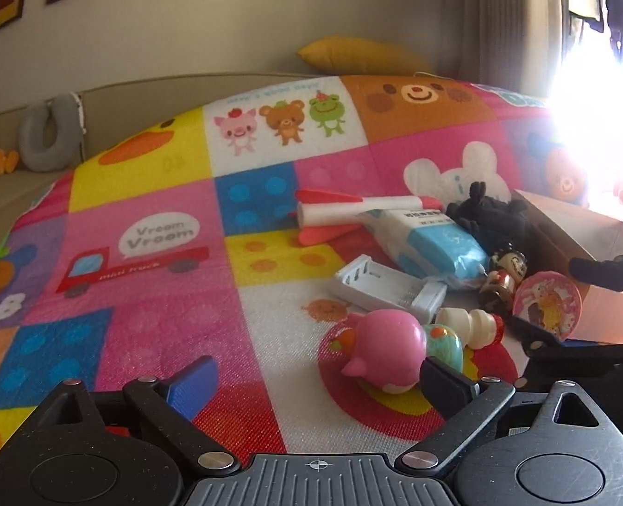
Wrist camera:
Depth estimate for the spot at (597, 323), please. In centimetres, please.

20.7 cm

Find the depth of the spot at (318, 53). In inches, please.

34.8 in

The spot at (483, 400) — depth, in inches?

3.2 in

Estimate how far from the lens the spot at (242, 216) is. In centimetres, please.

37.1 cm

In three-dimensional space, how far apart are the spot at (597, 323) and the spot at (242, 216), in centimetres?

36.1 cm

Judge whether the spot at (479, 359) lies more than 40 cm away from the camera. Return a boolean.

false

